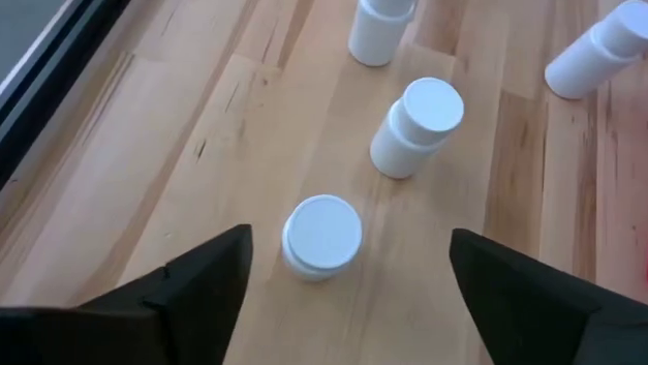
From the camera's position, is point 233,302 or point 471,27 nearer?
point 233,302

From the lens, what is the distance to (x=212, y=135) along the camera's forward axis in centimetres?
24.3

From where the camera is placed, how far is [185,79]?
25.7cm

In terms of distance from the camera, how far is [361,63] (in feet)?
0.916

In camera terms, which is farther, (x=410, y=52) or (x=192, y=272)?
(x=410, y=52)

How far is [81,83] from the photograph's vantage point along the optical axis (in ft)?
0.807

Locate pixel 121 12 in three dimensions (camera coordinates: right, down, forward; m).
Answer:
(-0.164, -0.137, 0.271)

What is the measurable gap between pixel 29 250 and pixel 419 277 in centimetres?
24.6

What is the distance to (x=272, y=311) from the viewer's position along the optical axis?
207mm

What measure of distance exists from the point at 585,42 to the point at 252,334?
0.319 metres

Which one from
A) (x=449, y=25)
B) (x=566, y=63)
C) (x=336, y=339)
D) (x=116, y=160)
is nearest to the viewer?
(x=336, y=339)

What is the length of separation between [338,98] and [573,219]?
0.202m

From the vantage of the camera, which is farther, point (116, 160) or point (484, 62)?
point (484, 62)

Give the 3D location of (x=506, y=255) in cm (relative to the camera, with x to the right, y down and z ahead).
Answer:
(4.6, 1.9, 8.3)

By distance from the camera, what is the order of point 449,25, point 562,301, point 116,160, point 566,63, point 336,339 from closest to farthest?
point 562,301 → point 336,339 → point 116,160 → point 566,63 → point 449,25

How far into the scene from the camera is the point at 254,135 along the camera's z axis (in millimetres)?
247

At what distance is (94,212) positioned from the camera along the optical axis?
21.6cm

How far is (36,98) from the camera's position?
0.223 meters

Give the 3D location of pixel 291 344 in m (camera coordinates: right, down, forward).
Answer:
(-0.019, 0.099, 0.202)

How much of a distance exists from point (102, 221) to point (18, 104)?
9.4cm

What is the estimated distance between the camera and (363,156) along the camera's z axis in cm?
25.0

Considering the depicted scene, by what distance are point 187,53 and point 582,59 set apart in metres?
0.309

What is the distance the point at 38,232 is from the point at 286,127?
0.566 ft
